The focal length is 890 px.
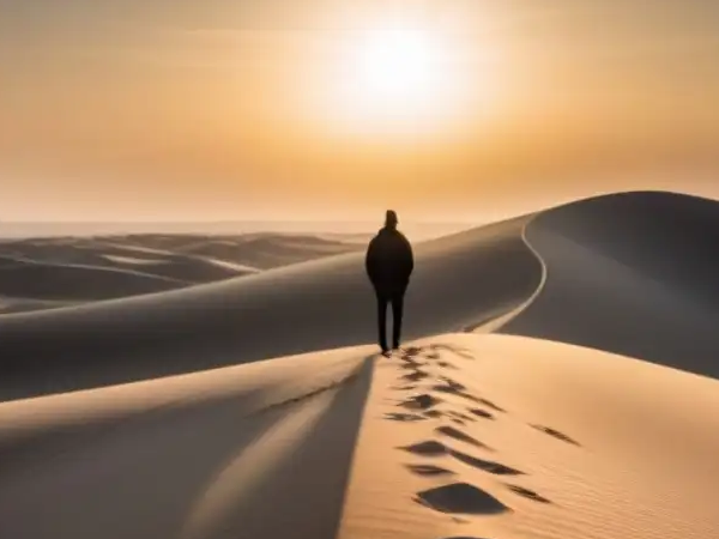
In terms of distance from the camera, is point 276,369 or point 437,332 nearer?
point 276,369

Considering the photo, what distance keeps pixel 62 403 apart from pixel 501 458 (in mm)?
6079

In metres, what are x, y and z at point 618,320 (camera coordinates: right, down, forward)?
(5.65, 1.12, 19.58)

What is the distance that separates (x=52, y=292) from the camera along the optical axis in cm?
5159

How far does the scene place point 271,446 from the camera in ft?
19.6

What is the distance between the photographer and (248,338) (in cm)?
2035

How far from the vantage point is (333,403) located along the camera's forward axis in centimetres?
741

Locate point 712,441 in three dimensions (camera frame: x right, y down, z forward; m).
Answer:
(3.37, 1.65, 8.57)

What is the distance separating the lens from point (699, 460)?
7669mm

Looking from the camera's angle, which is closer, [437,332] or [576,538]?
[576,538]

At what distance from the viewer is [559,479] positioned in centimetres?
560

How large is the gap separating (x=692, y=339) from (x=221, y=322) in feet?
35.8

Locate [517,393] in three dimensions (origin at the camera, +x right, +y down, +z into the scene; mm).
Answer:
(1510, 1194, 8557)

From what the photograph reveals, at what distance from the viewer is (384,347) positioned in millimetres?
10863

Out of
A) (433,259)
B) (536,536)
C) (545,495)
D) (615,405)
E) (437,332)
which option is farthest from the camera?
(433,259)

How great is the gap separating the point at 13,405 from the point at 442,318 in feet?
38.5

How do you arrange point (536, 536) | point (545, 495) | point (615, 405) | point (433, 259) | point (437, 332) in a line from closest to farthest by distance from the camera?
point (536, 536), point (545, 495), point (615, 405), point (437, 332), point (433, 259)

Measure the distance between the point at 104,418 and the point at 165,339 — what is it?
11863mm

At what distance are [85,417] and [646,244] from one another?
74.9 feet

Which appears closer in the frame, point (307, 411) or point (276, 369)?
point (307, 411)

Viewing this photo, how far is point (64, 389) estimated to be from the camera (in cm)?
1698

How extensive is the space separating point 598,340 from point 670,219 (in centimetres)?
1408

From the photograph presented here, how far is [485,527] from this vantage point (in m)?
4.15
